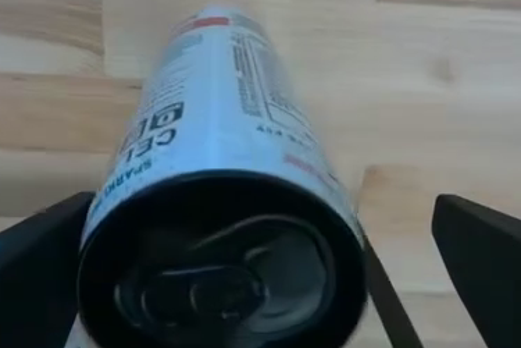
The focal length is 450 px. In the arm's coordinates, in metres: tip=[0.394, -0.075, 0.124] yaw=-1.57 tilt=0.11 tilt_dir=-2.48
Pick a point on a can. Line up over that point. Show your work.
Can: pixel (224, 199)
Spot straight below the gripper: (269, 212)
Gap right in the image: about -0.013 m
Gap up in the image: about 0.022 m
Image right, in the arm's axes = (cos(yaw), sin(yaw)) = (cos(-1.57), sin(-1.57)) = (0.001, -1.000)
Image up, in the arm's axes = (-sin(yaw), cos(yaw)) = (1.000, 0.001)
Move = gap right * image right + gap up * image up = -0.013 * (0.001, -1.000) + 0.022 * (1.000, 0.001) = (0.022, 0.013) m
Target = tip + move = (0.394, -0.075) + (0.022, 0.013) = (0.416, -0.062) m
Length of the move = sqrt(0.022^2 + 0.013^2) = 0.026 m
Lined up already (within 0.02 m)? 0.026 >= 0.02, so no
